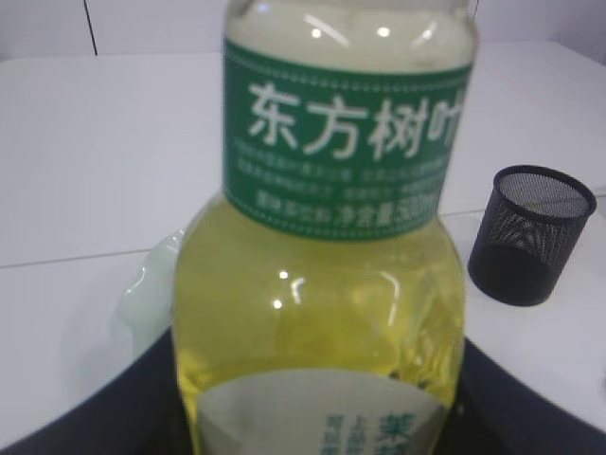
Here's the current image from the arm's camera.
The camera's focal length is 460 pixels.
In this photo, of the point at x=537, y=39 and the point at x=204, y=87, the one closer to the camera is the point at x=204, y=87.
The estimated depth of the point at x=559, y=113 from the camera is 0.772m.
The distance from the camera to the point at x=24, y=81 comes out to 0.795m.
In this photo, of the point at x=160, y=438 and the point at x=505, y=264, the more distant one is the point at x=505, y=264.
